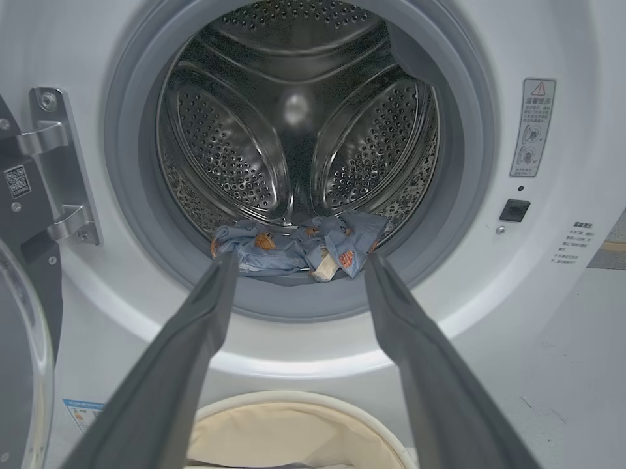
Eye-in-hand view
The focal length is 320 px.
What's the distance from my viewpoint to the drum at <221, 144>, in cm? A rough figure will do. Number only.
60
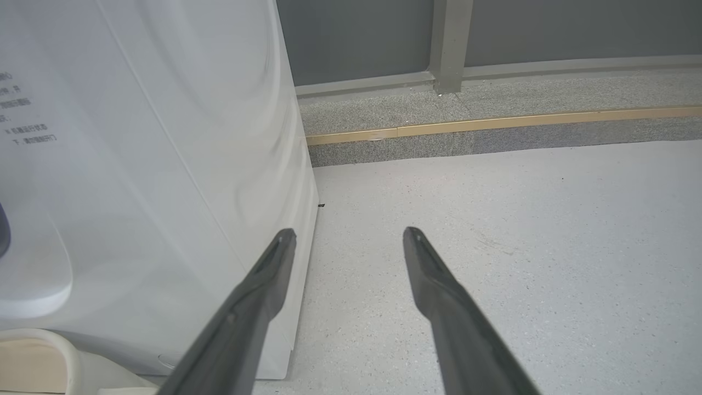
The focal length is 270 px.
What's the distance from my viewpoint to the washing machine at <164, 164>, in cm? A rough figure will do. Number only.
19
